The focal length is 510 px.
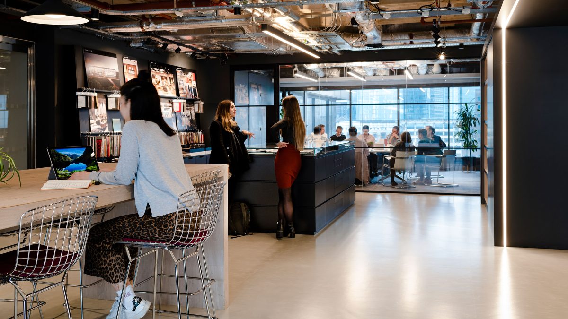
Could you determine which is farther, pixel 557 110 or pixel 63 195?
pixel 557 110

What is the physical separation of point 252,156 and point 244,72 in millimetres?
4896

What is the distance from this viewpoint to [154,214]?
299 cm

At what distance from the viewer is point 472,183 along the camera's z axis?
9781mm

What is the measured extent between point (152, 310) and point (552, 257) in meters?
3.97

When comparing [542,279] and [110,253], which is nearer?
[110,253]

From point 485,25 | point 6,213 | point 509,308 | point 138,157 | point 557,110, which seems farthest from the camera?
point 485,25

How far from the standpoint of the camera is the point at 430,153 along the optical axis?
10.1 meters

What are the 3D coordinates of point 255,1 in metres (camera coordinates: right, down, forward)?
(-0.35, -1.91, 6.18)

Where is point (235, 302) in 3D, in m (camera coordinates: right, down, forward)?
(-0.37, 1.09, 3.87)

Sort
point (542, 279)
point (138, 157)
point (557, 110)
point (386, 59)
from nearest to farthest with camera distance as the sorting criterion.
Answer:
point (138, 157)
point (542, 279)
point (557, 110)
point (386, 59)

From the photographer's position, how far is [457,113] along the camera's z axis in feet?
32.4

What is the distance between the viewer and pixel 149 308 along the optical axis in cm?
378

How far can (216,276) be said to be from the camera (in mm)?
3762

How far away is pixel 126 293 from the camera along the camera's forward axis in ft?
10.4

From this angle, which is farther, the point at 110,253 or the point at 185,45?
the point at 185,45

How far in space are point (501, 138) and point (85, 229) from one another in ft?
14.9

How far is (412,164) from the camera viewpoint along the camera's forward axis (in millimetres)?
10219

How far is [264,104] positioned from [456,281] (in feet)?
23.1

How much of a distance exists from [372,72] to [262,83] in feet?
7.55

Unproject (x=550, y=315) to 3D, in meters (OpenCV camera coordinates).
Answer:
(1.87, 1.10, 3.59)

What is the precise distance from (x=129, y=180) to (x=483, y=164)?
24.5 feet

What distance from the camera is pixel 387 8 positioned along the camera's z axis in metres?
7.83
